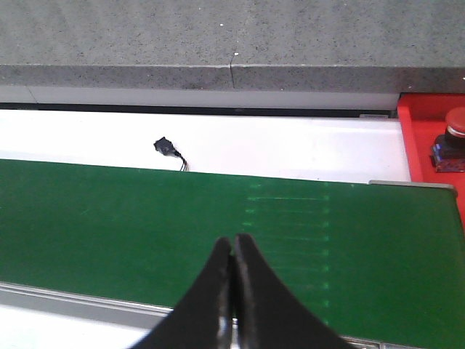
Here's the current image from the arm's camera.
remaining stroke from the gripper tips to the red button	28.7 cm
the red button lateral side relative to the gripper	right
